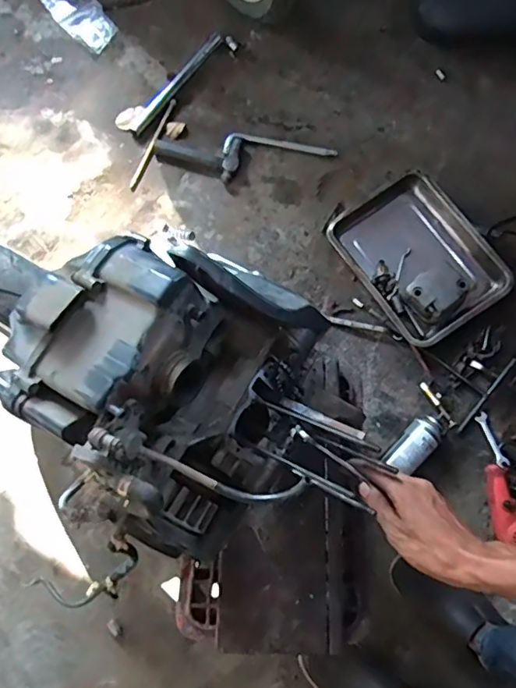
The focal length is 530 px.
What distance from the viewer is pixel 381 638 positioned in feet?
3.276

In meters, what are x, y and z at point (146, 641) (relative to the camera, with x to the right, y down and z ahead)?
(-0.214, 0.568, 1.006)

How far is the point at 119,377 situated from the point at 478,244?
920mm

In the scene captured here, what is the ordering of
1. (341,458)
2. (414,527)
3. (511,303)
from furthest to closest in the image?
(511,303) → (341,458) → (414,527)

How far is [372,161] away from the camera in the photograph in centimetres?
125.5

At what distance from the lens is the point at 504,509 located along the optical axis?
1.003 meters

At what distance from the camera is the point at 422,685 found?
96.7cm

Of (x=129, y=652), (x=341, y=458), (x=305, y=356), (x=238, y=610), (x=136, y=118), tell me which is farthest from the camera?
(x=136, y=118)

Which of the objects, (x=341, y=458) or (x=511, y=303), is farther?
(x=511, y=303)

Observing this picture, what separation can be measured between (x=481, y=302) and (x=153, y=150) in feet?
2.673

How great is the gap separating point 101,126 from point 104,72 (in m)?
0.149

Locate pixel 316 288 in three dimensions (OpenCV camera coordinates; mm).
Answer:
(132, -125, 1184)

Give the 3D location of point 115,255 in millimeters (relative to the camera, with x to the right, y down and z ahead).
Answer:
(-149, -93, 550)

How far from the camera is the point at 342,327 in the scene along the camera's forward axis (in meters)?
1.152

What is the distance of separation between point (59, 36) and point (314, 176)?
0.718m

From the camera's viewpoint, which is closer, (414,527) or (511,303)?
(414,527)

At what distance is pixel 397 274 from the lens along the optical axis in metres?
1.161

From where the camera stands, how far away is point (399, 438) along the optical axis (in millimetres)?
1047

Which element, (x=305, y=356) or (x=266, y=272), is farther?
(x=266, y=272)

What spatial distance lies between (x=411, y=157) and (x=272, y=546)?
1.000 m

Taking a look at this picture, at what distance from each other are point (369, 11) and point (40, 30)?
81.1cm

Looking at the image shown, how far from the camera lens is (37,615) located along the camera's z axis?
101.0 centimetres

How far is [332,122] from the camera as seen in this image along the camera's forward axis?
126.3 centimetres
